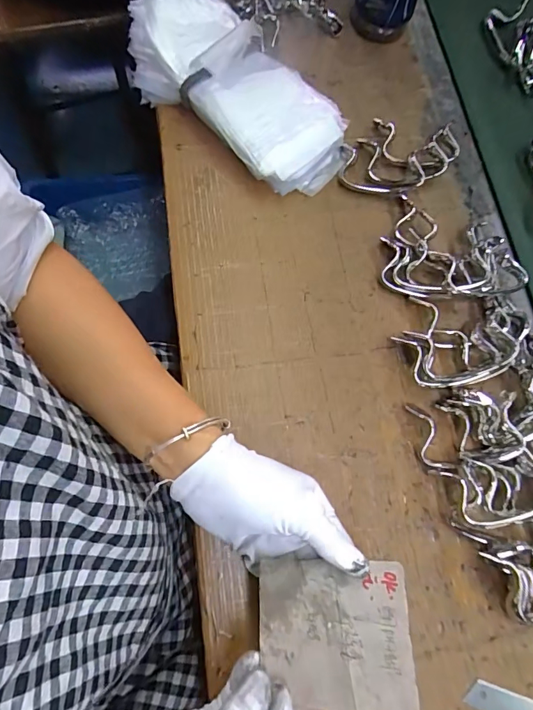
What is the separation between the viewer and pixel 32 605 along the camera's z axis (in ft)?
0.656

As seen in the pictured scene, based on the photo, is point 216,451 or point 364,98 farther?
point 364,98

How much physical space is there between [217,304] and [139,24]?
0.292 meters

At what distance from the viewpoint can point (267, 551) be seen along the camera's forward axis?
0.984 ft

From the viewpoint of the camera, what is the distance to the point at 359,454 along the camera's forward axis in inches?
14.25

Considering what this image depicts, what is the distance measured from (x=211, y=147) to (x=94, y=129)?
117.7 cm

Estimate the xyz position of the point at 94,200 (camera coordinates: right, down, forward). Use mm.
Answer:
(-378, -341, 909)

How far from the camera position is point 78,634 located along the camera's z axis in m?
0.244

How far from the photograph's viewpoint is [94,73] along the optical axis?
132.1 cm

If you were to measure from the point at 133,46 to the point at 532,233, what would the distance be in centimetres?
47.3

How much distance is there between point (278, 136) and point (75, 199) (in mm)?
677

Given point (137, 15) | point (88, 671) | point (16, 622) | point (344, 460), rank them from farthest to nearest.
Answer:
point (137, 15) > point (344, 460) > point (88, 671) > point (16, 622)

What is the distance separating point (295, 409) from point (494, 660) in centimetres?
24.5

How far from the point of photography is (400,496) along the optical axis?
1.168 feet

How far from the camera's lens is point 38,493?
21.0 centimetres

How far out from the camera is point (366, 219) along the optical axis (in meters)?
0.427

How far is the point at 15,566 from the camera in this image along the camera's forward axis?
19.0cm

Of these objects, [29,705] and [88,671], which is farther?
[88,671]

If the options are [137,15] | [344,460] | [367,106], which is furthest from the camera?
[367,106]

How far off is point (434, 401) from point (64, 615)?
318 millimetres

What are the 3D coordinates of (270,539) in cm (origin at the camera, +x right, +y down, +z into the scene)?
(0.3, 13.0, 29.9)

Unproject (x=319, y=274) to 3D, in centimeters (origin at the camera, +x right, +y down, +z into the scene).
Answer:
(5.2, -7.8, 40.4)
